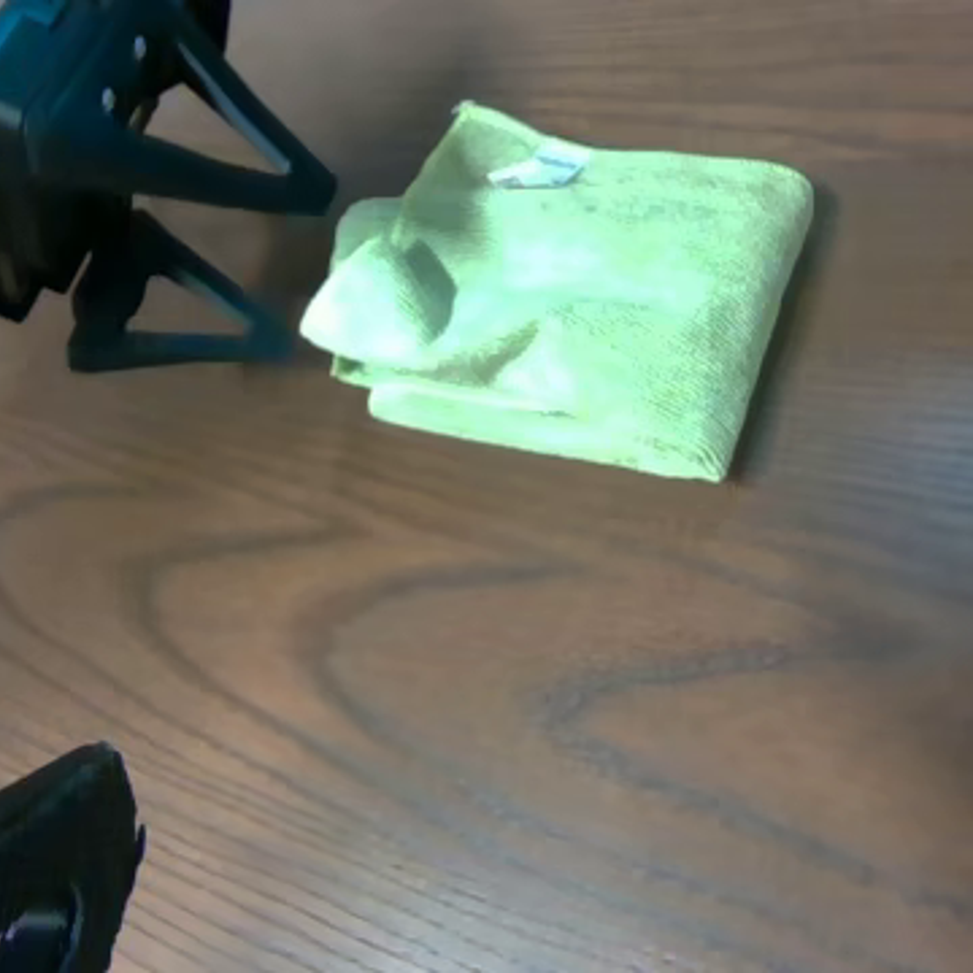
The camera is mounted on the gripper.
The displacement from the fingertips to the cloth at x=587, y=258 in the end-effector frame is 1 inch right, 1 inch up and 9 inches forward.
